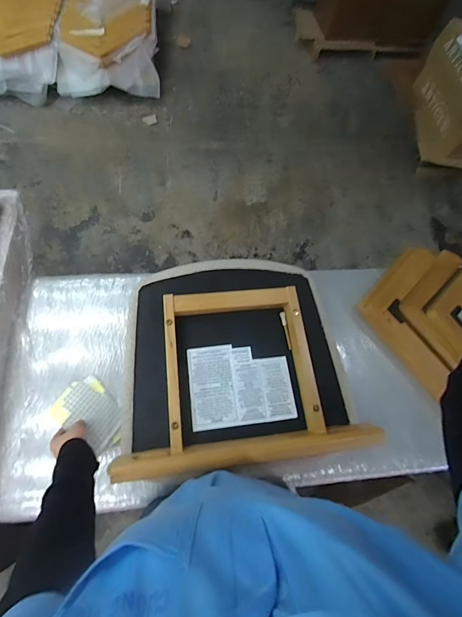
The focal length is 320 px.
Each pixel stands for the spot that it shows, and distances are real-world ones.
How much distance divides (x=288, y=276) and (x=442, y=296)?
1.525ft

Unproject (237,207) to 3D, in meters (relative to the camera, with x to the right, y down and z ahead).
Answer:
(0.037, -0.607, 1.820)

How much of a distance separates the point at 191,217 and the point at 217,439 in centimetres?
139.6

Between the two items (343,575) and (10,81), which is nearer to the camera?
(343,575)

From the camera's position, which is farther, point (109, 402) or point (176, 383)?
point (109, 402)

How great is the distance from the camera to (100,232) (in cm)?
165.5

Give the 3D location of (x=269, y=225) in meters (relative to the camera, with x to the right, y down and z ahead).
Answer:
(0.224, -0.497, 1.824)

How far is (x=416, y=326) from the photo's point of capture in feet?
2.944

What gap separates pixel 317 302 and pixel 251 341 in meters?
0.192

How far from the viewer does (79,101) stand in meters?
2.000

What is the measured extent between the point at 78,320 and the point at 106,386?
0.603ft

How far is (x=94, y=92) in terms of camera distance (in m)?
1.879

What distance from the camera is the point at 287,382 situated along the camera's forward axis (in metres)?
0.691

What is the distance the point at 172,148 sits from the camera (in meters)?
1.919

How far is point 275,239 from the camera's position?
1.795 meters

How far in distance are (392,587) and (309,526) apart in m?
0.060

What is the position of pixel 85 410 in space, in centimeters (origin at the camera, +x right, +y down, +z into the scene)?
(-31.7, 21.6, 69.6)

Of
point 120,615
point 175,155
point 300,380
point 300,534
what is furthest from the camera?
point 175,155

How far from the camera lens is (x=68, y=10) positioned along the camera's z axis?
73.17 inches

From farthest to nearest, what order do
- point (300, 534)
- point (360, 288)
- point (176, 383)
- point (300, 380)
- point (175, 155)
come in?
point (175, 155) → point (360, 288) → point (300, 380) → point (176, 383) → point (300, 534)

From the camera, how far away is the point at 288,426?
0.671 metres

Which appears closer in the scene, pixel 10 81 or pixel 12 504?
pixel 12 504

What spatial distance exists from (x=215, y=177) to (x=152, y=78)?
88.7cm
